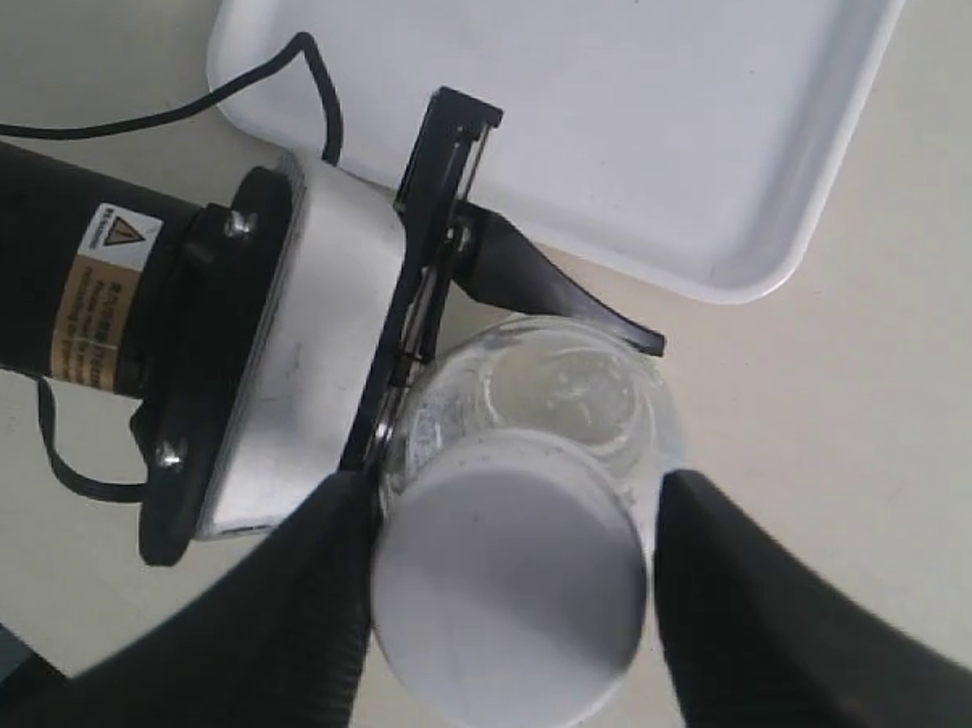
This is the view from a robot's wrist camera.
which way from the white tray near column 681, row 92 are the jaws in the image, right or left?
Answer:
Left
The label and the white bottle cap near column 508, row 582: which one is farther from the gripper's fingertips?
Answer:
The label
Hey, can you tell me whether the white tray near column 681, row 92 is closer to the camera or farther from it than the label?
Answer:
Farther
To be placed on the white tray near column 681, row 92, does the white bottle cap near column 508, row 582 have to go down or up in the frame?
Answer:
Up
